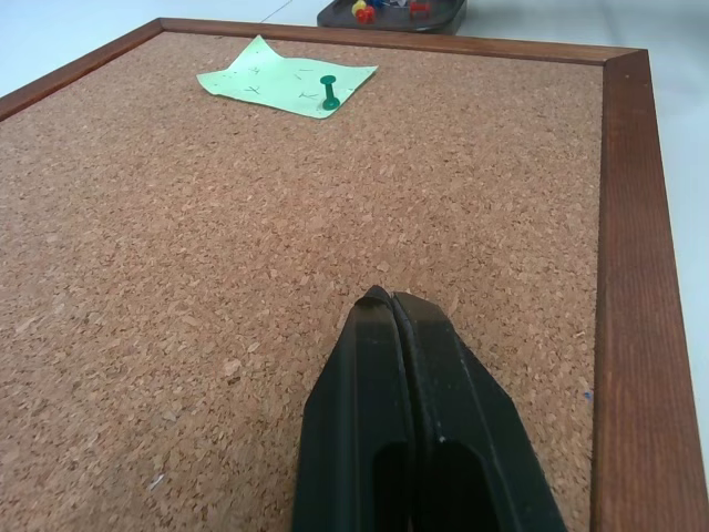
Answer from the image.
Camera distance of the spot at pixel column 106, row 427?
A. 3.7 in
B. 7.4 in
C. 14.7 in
A

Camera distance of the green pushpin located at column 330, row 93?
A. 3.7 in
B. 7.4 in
B

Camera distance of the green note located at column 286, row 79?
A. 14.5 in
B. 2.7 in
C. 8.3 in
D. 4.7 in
C

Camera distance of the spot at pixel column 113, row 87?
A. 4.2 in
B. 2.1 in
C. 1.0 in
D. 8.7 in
D

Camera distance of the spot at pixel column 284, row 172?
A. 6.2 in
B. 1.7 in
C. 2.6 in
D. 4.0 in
A

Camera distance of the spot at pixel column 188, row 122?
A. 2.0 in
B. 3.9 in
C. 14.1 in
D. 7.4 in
D

